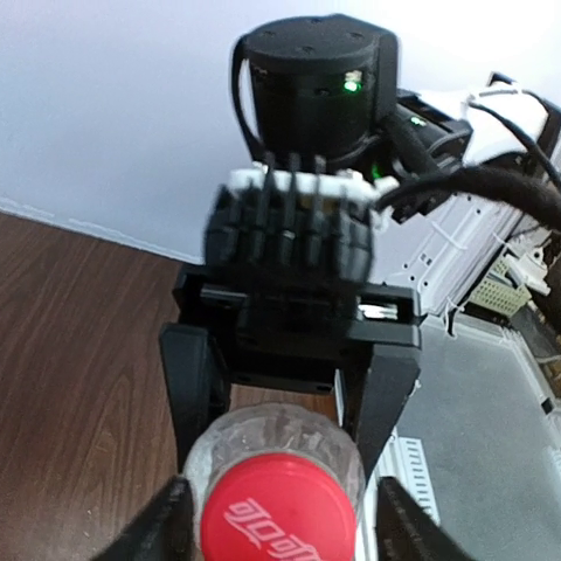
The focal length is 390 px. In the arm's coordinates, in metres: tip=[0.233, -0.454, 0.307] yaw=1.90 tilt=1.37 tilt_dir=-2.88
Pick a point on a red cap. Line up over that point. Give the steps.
Red cap: at (276, 507)
Going straight down, the gripper lands: below the picture
Offset right in the picture ≈ -0.011 m
Offset up in the picture ≈ -0.015 m (as if seen from straight overhead; perspective puts the point's pixel above the landing spot)
Picture right, in the arm's axes = (cos(yaw), sin(yaw)) = (cos(1.90), sin(1.90)) = (-0.323, 0.946)
Picture up, in the arm's axes = (-sin(yaw), cos(yaw)) = (-0.946, -0.323)
Move = offset right × picture right + offset up × picture up = -0.011 × (-0.323, 0.946) + (-0.015) × (-0.946, -0.323) = (0.018, -0.006) m
Goal = tip + move = (0.233, -0.454) + (0.018, -0.006) = (0.251, -0.460) m
Length of the move = √(0.018² + (-0.006)²) = 0.019 m
Lined up before moving (within 0.02 m)? 0.019 < 0.02, so yes
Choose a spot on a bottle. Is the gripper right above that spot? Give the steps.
Bottle: at (274, 472)
Going straight down, the gripper lands: below the picture
Offset right in the picture ≈ -0.012 m
Offset up in the picture ≈ -0.011 m (as if seen from straight overhead; perspective puts the point's pixel above the landing spot)
Picture right, in the arm's axes = (cos(yaw), sin(yaw)) = (cos(1.90), sin(1.90)) = (-0.323, 0.946)
Picture up, in the arm's axes = (-sin(yaw), cos(yaw)) = (-0.946, -0.323)
Move = offset right × picture right + offset up × picture up = -0.012 × (-0.323, 0.946) + (-0.011) × (-0.946, -0.323) = (0.014, -0.008) m
Goal = tip + move = (0.233, -0.454) + (0.014, -0.008) = (0.247, -0.462) m
Length of the move = √(0.014² + (-0.008)²) = 0.016 m
Lined up (within 0.02 m)? 0.016 < 0.02, so yes
